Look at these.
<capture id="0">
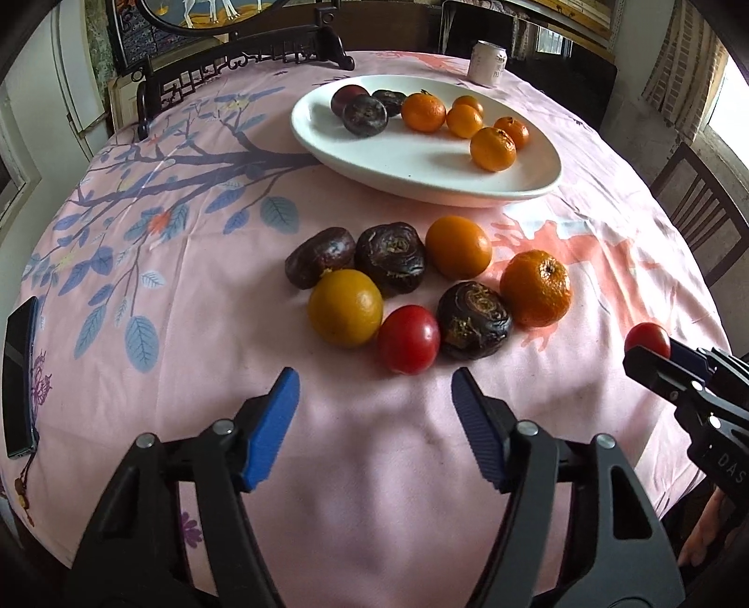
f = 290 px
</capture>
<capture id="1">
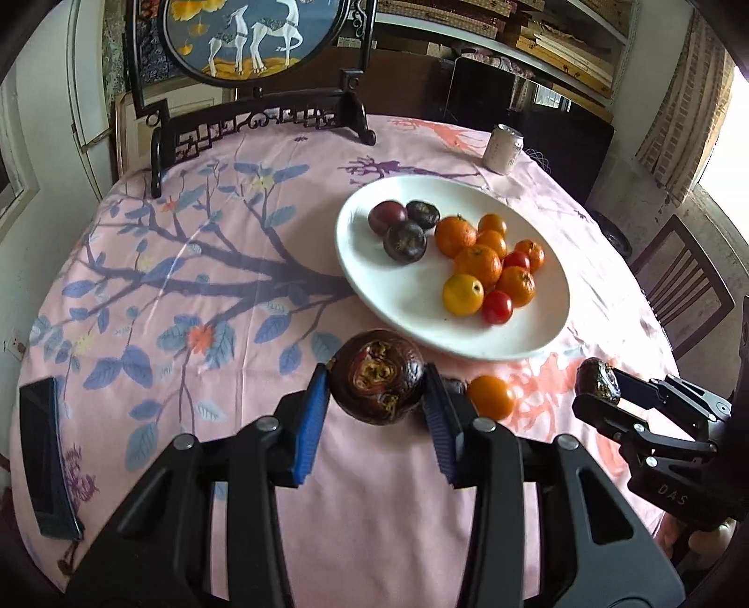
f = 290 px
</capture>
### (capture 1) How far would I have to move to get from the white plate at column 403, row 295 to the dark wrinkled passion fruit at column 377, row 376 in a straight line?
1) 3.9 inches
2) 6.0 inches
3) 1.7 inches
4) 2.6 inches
2)

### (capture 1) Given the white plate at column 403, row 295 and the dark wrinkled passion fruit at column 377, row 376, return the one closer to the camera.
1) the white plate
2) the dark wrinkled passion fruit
2)

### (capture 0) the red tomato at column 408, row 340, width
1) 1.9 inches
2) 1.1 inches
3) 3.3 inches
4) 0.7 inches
2)

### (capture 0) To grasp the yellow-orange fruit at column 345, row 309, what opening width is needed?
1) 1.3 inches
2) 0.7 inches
1)

